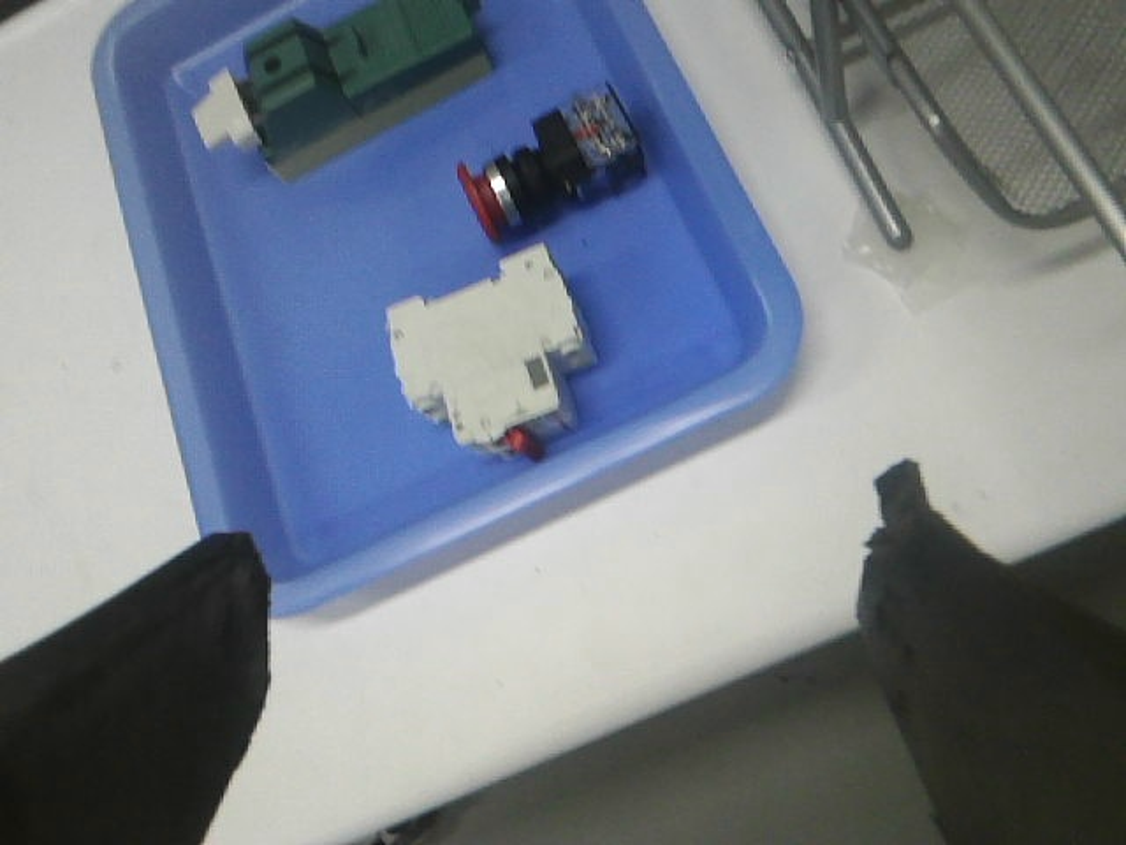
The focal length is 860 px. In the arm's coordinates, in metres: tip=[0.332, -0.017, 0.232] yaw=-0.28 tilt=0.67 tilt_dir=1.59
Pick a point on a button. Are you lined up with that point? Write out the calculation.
Button: pixel (549, 157)
Where the gripper would land if lowered vertically: (675, 637)
Gap right in the image ≈ -0.047 m
Gap up in the image ≈ 0.189 m
Image right, in the arm's axes = (cos(yaw), sin(yaw)) = (cos(-0.28), sin(-0.28)) = (0.961, -0.276)
Image up, in the arm's axes = (-sin(yaw), cos(yaw)) = (0.276, 0.961)
Move = gap right × image right + gap up × image up = -0.047 × (0.961, -0.276) + 0.189 × (0.276, 0.961) = (0.007, 0.195) m
Target = tip + move = (0.332, -0.017) + (0.007, 0.195) = (0.339, 0.178) m
Length of the move = √(0.007² + 0.195²) = 0.195 m
Lined up (within 0.02 m)? 0.195 ≥ 0.02, so no
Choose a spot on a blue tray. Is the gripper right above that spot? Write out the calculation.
Blue tray: pixel (739, 264)
Where the gripper would land if lowered vertically: (675, 637)
Gap right in the image ≈ 0.028 m
Gap up in the image ≈ 0.138 m
Image right, in the arm's axes = (cos(yaw), sin(yaw)) = (cos(-0.28), sin(-0.28)) = (0.961, -0.276)
Image up, in the arm's axes = (-sin(yaw), cos(yaw)) = (0.276, 0.961)
Move = gap right × image right + gap up × image up = 0.028 × (0.961, -0.276) + 0.138 × (0.276, 0.961) = (0.065, 0.125) m
Target = tip + move = (0.332, -0.017) + (0.065, 0.125) = (0.397, 0.108) m
Length of the move = √(0.065² + 0.125²) = 0.141 m
Lined up (within 0.02 m)? 0.141 ≥ 0.02, so no
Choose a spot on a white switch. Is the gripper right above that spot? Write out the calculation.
White switch: pixel (484, 352)
Where the gripper would land if lowered vertically: (675, 637)
Gap right in the image ≈ -0.069 m
Gap up in the image ≈ 0.103 m
Image right, in the arm's axes = (cos(yaw), sin(yaw)) = (cos(-0.28), sin(-0.28)) = (0.961, -0.276)
Image up, in the arm's axes = (-sin(yaw), cos(yaw)) = (0.276, 0.961)
Move = gap right × image right + gap up × image up = -0.069 × (0.961, -0.276) + 0.103 × (0.276, 0.961) = (-0.038, 0.118) m
Target = tip + move = (0.332, -0.017) + (-0.038, 0.118) = (0.294, 0.101) m
Length of the move = √((-0.038)² + 0.118²) = 0.124 m
Lined up (within 0.02 m)? 0.124 ≥ 0.02, so no
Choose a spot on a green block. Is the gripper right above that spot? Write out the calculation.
Green block: pixel (361, 74)
Where the gripper would land if lowered vertically: (675, 637)
Gap right in the image ≈ -0.133 m
Gap up in the image ≈ 0.234 m
Image right, in the arm's axes = (cos(yaw), sin(yaw)) = (cos(-0.28), sin(-0.28)) = (0.961, -0.276)
Image up, in the arm's axes = (-sin(yaw), cos(yaw)) = (0.276, 0.961)
Move = gap right × image right + gap up × image up = -0.133 × (0.961, -0.276) + 0.234 × (0.276, 0.961) = (-0.063, 0.262) m
Target = tip + move = (0.332, -0.017) + (-0.063, 0.262) = (0.269, 0.245) m
Length of the move = √((-0.063)² + 0.262²) = 0.269 m
Lined up (within 0.02 m)? 0.269 ≥ 0.02, so no
